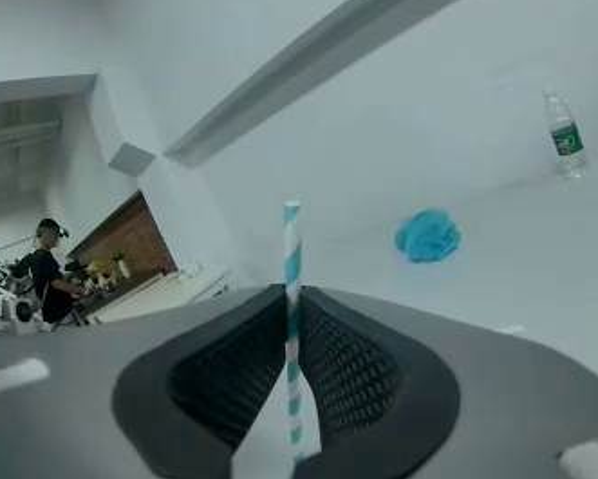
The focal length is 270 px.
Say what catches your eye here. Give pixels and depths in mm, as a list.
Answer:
- straw [291,297]: 115 mm

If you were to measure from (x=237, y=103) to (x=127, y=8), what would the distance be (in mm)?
1030

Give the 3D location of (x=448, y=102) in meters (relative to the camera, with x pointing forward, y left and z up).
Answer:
(0.753, -0.506, 0.426)

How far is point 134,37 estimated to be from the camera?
114.4cm

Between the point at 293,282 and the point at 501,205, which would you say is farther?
the point at 501,205

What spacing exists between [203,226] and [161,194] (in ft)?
1.073

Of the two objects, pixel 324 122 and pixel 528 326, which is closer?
pixel 528 326

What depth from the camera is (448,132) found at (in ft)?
2.634

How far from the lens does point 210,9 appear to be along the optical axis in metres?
0.849

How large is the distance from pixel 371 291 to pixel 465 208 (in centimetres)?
37.7

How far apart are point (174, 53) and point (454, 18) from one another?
1.252 metres

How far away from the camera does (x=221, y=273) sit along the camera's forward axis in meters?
1.395

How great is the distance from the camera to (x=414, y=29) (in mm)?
679

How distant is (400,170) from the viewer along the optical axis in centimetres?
95.0

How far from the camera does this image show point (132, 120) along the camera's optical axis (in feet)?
4.324

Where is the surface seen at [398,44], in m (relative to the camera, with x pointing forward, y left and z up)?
(0.728, -0.349, 0.638)

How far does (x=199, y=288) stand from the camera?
131.6 centimetres

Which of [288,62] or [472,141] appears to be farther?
[288,62]
